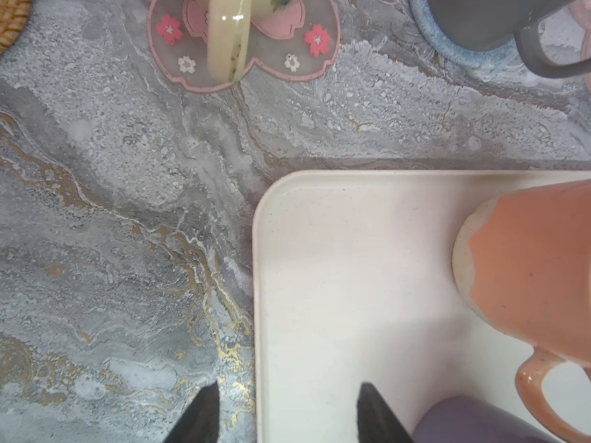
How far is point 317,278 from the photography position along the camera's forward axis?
0.204 metres

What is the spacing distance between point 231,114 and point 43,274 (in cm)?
13.8

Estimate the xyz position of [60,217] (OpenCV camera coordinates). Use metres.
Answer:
(-0.134, -0.002, 0.176)

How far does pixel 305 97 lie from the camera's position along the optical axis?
0.678 ft

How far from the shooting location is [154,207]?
18.7 cm

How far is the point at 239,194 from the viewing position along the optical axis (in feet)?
0.646

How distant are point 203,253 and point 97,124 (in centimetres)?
9.3

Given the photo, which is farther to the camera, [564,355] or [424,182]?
[424,182]

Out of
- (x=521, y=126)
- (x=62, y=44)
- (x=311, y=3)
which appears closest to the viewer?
(x=62, y=44)

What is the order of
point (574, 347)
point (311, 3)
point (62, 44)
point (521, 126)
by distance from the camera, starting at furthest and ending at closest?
point (521, 126) → point (311, 3) → point (62, 44) → point (574, 347)

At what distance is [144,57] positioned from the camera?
18.6 cm

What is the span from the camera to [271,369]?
0.197 m

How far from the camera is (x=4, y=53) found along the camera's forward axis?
17.1cm

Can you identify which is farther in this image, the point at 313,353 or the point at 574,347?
the point at 313,353

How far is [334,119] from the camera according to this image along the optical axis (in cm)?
21.1

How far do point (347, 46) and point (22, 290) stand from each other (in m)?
0.241

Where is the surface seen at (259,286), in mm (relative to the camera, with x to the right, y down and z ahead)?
(-22, 37, 191)

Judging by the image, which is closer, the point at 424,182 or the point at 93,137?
the point at 93,137

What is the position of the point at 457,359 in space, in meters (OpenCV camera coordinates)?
(0.114, 0.090, 0.224)

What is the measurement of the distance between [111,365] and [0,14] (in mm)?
191

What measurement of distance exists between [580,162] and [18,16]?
15.35 inches

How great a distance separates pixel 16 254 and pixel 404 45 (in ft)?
0.890

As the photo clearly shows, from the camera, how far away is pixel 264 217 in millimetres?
194
